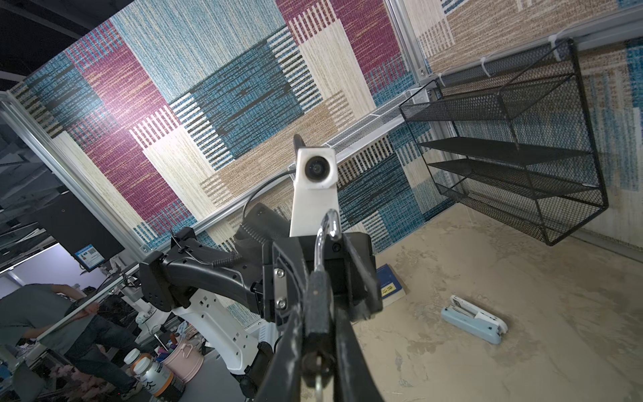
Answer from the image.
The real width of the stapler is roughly 50 mm.
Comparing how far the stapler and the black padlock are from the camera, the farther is the stapler.
